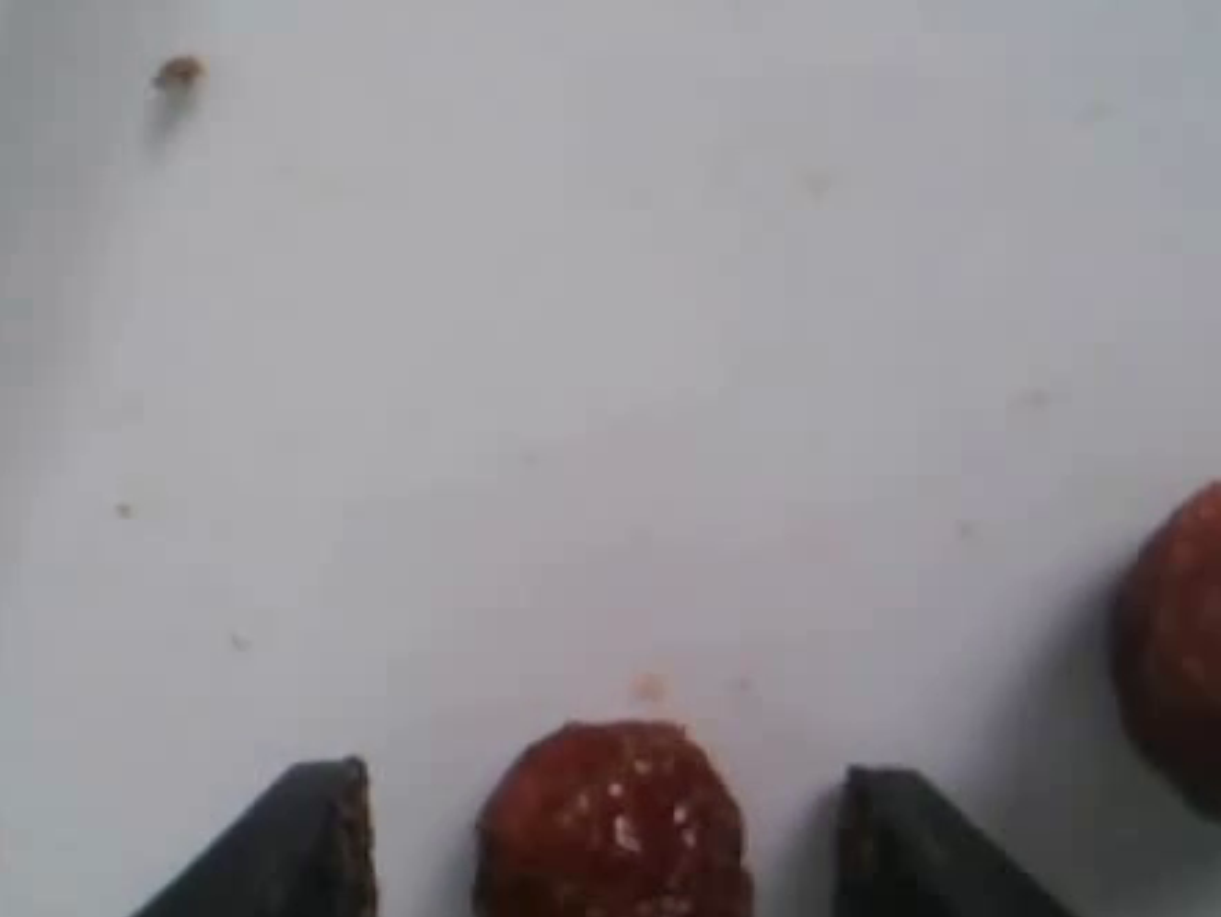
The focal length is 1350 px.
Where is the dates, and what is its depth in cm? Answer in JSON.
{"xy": [614, 874], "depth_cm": 11.1}
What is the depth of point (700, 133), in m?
0.111
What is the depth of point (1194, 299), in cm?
10.9
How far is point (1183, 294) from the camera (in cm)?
10.9
